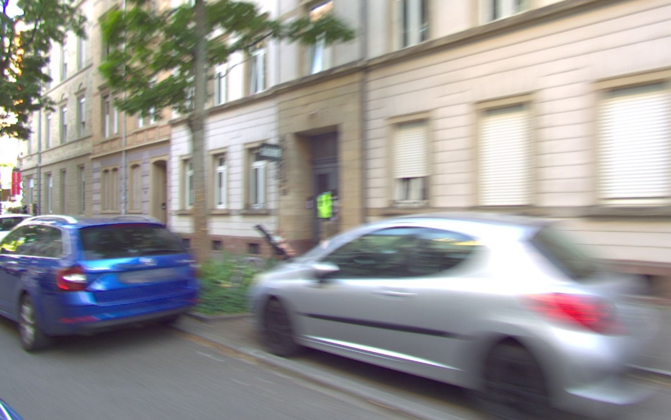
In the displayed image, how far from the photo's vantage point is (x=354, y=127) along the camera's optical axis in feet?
32.7

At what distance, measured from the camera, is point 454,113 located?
841 centimetres

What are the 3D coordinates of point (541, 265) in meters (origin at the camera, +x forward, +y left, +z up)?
(2.87, -1.40, -0.37)

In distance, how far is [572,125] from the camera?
22.7ft

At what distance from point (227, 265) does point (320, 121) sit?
15.4 ft

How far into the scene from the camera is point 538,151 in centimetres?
732

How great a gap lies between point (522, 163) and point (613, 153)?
1.44 m

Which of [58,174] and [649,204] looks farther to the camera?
[58,174]

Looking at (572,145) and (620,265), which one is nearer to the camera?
(620,265)

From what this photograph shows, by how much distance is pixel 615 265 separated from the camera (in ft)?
10.3

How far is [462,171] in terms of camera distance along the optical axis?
8284 mm

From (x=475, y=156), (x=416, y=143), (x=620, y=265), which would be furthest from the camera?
(x=416, y=143)

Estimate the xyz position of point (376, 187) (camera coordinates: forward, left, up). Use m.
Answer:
(9.73, -0.94, 0.51)

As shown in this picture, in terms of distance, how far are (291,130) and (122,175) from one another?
11667 mm

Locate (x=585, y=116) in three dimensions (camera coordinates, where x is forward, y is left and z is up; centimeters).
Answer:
(680, -405, 146)

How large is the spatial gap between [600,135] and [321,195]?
7122 millimetres

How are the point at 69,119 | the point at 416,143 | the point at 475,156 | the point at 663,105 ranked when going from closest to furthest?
the point at 663,105 < the point at 475,156 < the point at 416,143 < the point at 69,119

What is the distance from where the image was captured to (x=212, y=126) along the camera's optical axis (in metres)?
14.6

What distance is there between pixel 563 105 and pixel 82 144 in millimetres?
23737

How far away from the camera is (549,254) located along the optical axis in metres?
2.90

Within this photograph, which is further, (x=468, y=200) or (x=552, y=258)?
(x=468, y=200)

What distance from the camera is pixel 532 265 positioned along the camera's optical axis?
286 cm

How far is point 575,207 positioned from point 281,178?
7379 millimetres
